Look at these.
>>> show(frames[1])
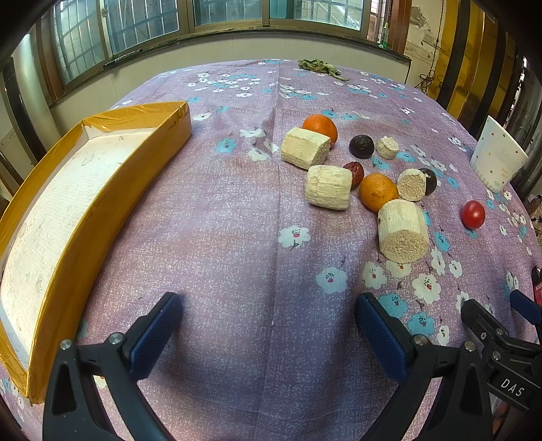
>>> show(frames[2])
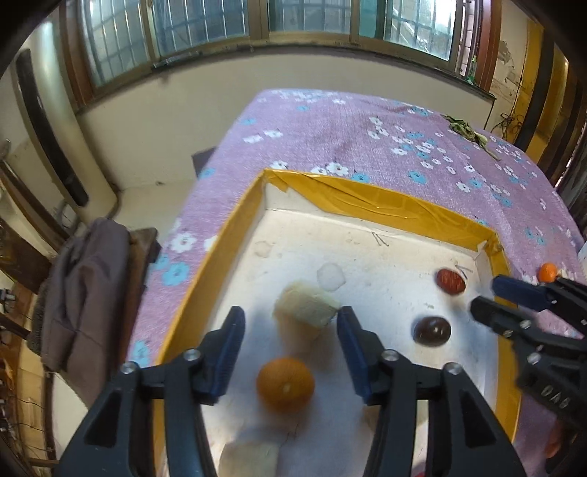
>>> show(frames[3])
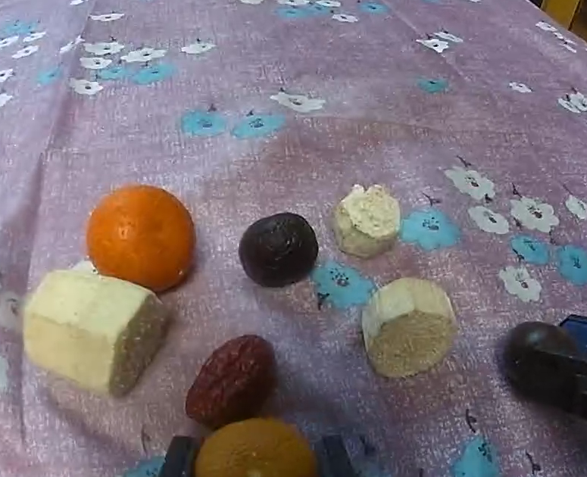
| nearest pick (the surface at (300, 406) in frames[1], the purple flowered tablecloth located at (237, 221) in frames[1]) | the surface at (300, 406) in frames[1] |
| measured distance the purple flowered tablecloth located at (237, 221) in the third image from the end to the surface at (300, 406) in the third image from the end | 5 inches |
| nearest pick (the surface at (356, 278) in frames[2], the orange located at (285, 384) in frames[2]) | the orange located at (285, 384) in frames[2] |
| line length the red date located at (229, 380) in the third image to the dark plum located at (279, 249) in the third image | 2 inches |
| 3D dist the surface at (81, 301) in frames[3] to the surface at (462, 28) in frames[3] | 15 inches |
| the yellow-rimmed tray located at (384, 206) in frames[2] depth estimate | 7 inches |
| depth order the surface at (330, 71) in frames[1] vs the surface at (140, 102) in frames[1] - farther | the surface at (330, 71) in frames[1] |
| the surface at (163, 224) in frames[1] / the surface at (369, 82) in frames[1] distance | 22 inches |
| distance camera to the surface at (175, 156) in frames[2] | 50 inches |
